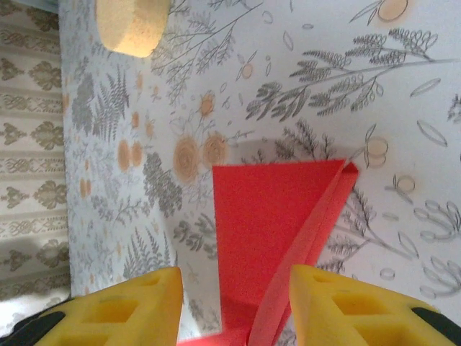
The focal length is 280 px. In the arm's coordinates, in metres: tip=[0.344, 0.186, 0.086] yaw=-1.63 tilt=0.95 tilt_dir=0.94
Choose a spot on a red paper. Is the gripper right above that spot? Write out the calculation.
Red paper: at (277, 210)
Going straight down, the gripper lands at: (345, 243)
Offset right in the picture ≈ -0.034 m
Offset up in the picture ≈ 0.014 m
Picture right, in the arm's axes = (cos(yaw), sin(yaw)) = (cos(-1.63), sin(-1.63)) = (-0.059, -0.998)
Picture up, in the arm's axes = (-sin(yaw), cos(yaw)) = (0.998, -0.059)
Move = offset right × picture right + offset up × picture up = -0.034 × (-0.059, -0.998) + 0.014 × (0.998, -0.059) = (0.016, 0.033) m
Target = tip + move = (0.344, 0.186) + (0.016, 0.033) = (0.360, 0.219) m
Length of the move = √(0.016² + 0.033²) = 0.037 m
Lined up (within 0.02 m)? 0.037 ≥ 0.02, so no
